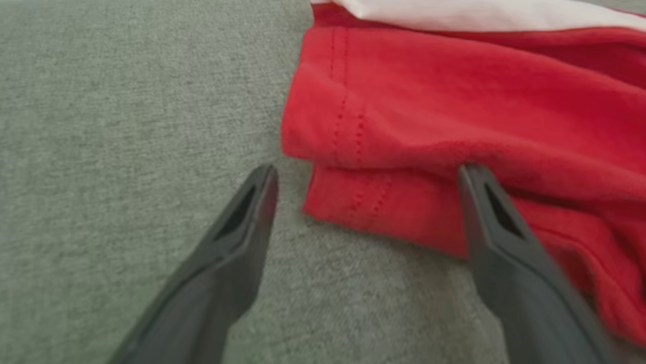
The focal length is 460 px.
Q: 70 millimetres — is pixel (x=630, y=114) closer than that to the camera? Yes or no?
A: No.
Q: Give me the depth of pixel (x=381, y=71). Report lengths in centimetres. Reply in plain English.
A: The z-distance from the camera to pixel (x=381, y=71) is 12.6 centimetres.
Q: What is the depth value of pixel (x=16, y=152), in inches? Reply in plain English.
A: From the lens, pixel (x=16, y=152) is about 4.6 inches away.
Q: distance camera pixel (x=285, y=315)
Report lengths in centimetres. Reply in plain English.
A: Pixel (x=285, y=315) appears at a camera distance of 9.5 centimetres.
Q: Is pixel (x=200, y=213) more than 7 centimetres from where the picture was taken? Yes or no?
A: Yes.
